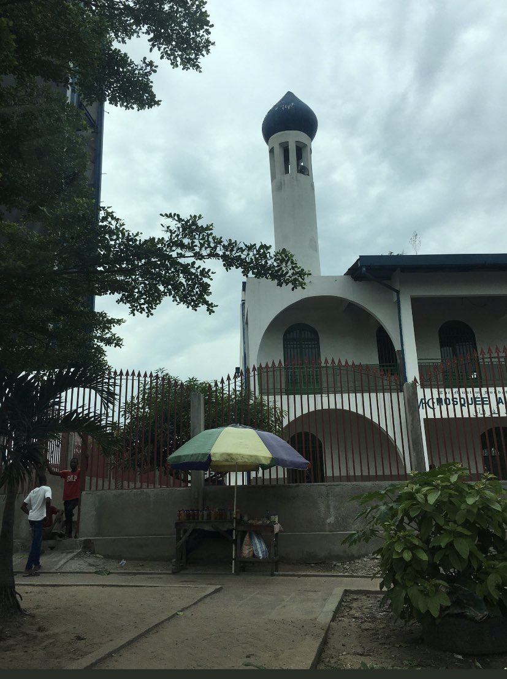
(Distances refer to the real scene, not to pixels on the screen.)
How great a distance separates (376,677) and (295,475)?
8.71 m

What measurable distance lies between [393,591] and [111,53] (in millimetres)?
6393

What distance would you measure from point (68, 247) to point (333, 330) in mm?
12559

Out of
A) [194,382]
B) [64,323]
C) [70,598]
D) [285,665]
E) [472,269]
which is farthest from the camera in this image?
[472,269]

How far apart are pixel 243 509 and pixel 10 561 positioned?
4352 mm

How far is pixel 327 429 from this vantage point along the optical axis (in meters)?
14.5

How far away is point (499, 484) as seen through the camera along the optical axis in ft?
13.9

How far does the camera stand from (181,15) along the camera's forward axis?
6309mm

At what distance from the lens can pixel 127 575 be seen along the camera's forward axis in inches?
307

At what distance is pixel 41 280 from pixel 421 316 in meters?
14.2

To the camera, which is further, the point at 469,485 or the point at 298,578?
the point at 298,578

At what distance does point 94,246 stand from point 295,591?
4483 mm

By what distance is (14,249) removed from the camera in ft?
22.0

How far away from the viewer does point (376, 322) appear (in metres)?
17.8

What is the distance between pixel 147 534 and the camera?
8734 millimetres

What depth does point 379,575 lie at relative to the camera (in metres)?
6.95

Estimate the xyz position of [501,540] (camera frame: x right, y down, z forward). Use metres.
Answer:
(1.79, 1.44, 4.05)

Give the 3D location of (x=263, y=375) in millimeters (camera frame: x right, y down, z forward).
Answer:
(197, 679, 10641)

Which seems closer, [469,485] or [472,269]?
[469,485]

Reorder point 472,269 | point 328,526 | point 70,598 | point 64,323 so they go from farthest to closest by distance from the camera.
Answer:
1. point 472,269
2. point 328,526
3. point 64,323
4. point 70,598

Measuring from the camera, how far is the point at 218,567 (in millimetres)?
8250

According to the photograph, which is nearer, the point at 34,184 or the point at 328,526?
the point at 34,184

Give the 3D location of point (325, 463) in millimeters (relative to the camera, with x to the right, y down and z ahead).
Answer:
(1156, 2000, 9062)
